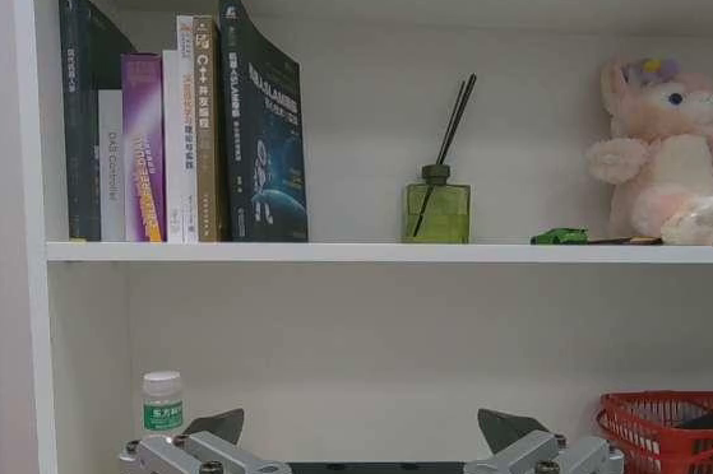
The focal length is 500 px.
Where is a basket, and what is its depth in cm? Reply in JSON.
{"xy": [700, 459], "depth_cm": 62.7}
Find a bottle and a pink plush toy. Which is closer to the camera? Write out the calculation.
Bottle: pixel (165, 399), depth ≈ 53.4 cm
Pink plush toy: pixel (675, 182), depth ≈ 65.1 cm
Compare the depths: 53.4 < 65.1
Closer: bottle
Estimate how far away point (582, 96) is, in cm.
75.5
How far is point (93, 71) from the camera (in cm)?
54.0
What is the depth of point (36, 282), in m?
0.42
